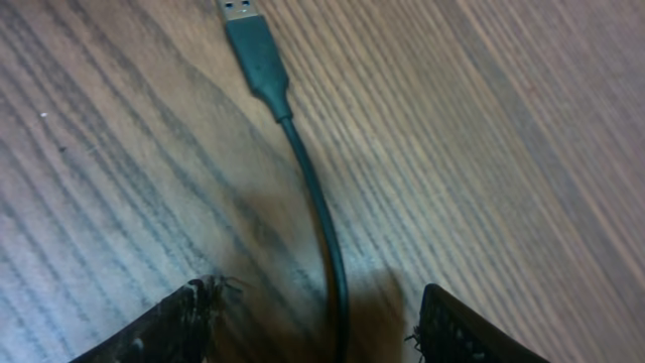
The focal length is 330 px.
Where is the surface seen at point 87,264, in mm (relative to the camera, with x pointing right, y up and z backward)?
(-70, -26, -98)

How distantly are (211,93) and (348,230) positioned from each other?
0.220 feet

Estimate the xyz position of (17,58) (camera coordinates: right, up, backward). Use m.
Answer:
(-0.098, 0.039, -0.105)

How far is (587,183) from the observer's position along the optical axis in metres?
0.132

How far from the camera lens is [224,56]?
4.58 inches

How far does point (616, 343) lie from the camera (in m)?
0.121

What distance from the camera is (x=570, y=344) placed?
0.118 m

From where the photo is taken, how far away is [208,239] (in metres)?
0.105

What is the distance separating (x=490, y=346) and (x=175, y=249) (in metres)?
0.089

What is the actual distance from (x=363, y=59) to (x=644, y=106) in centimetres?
12.9

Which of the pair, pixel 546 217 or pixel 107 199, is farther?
pixel 546 217

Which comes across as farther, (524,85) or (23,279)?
(524,85)

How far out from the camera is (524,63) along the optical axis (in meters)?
0.137

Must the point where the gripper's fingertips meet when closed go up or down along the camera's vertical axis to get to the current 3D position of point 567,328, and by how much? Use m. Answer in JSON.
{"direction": "down", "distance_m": 0.020}

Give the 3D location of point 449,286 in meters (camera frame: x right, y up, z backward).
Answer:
(0.046, -0.038, -0.115)

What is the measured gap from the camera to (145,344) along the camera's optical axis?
0.197ft

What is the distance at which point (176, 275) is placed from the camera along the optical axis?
0.101 meters

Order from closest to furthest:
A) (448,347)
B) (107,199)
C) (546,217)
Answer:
(448,347) < (107,199) < (546,217)

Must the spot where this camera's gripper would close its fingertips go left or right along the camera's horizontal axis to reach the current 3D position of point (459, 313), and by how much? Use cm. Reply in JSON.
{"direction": "right", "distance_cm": 3.2}

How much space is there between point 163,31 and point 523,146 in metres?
0.143

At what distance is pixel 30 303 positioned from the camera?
94 mm

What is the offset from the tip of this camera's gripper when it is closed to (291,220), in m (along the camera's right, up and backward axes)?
(-0.009, 0.021, -0.015)

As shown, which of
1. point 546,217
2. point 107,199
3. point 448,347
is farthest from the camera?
point 546,217

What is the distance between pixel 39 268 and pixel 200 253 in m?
0.046

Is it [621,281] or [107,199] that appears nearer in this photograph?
[107,199]

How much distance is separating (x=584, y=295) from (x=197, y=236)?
143 millimetres

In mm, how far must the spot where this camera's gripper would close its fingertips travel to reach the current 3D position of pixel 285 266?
18
